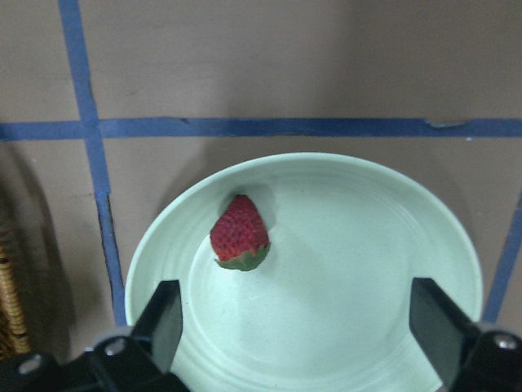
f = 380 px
Operator: How far does the strawberry near (240, 241) sit to either side of the jaws? Answer in millimetres.
Robot: Just about 26 mm to the left.
Operator: Determine whether the gripper is lined up with the plate near (314, 320) to a tolerance of 30 mm. Return a boolean.
Robot: false
Operator: How far should the end effector advance along its axis to be level with the plate near (314, 320)? Answer in millimetres.
Robot: That'd be 70 mm.
Operator: In the gripper frame, what's the up/down move from the current aim to the strawberry near (240, 241)? Answer in millimetres.
Robot: Jog 9 mm up.
Operator: What forward distance along the approach axis separates the fingertips from the strawberry near (240, 241)? Answer in millimetres.
Robot: Approx. 33 mm.
